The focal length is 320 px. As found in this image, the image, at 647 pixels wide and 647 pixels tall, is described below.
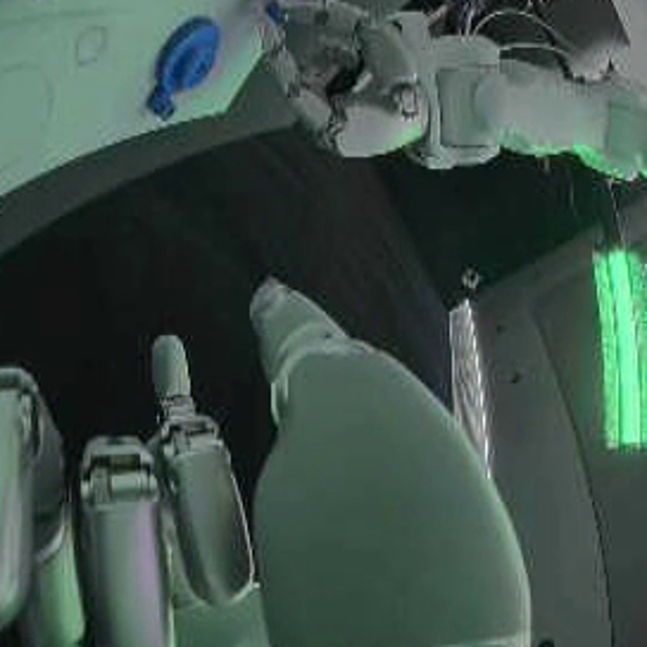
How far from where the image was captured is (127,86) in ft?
0.645

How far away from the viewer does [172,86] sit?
0.229 metres

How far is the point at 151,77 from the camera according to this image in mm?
213

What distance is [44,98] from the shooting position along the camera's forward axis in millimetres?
132

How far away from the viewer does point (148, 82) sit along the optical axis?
0.215 m

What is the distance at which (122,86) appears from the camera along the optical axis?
0.192m

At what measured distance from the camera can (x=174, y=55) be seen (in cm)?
20.5

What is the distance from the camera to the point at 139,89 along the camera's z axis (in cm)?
21.1

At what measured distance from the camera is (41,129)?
146mm
